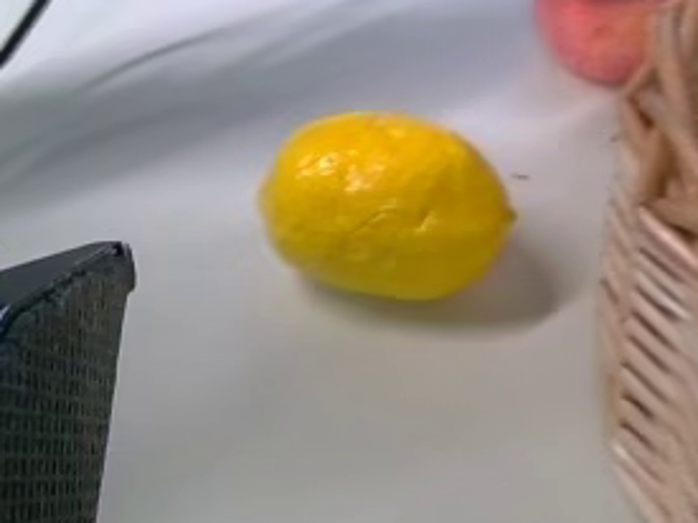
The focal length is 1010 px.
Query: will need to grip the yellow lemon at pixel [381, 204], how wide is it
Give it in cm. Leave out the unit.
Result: 7
